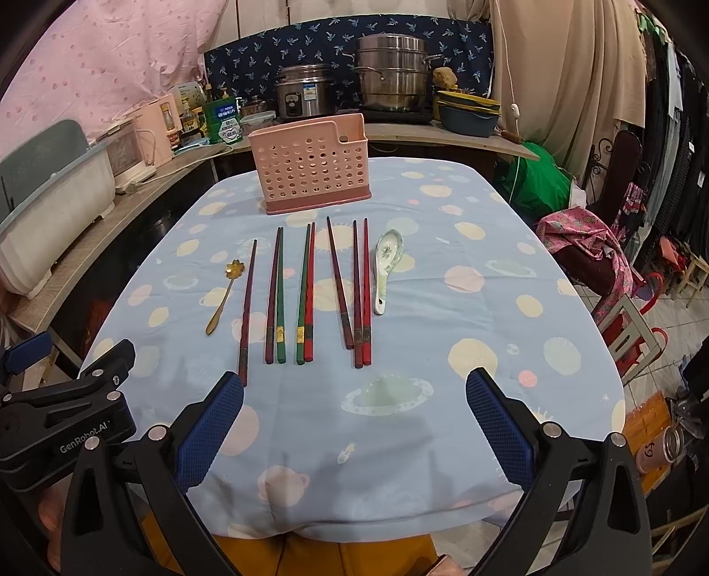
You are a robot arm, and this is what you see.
### So how far away from us is the surface at (194, 340) in this picture (inches)? Leave out the unit.
10.3

### Seen from the camera, which is farther off, the surface at (428, 432) or the surface at (392, 231)?
surface at (392, 231)

### Give me the range from the camera to the surface at (300, 282). [inches] Leave out the unit.
12.6

### Is the gap between the camera and the surface at (260, 266) smaller than 20 inches? Return a boolean.
True

### Check whether the surface at (483, 175) lies at a greater depth than the surface at (340, 153). Return a boolean.
True

### Could you tell me how far apart the surface at (340, 153) and the surface at (194, 340) really are (inches)? Leave out the unit.
13.4

